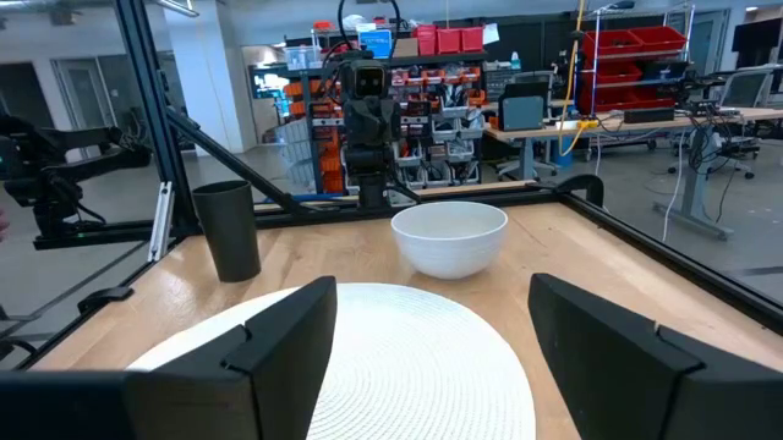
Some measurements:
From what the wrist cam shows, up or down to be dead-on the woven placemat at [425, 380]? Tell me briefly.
It's down.
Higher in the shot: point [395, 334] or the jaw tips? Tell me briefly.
In the shot, the jaw tips appear higher than point [395, 334].
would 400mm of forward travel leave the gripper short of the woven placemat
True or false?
False.
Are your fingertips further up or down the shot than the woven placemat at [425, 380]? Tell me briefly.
In the shot, the fingertips appear further up.
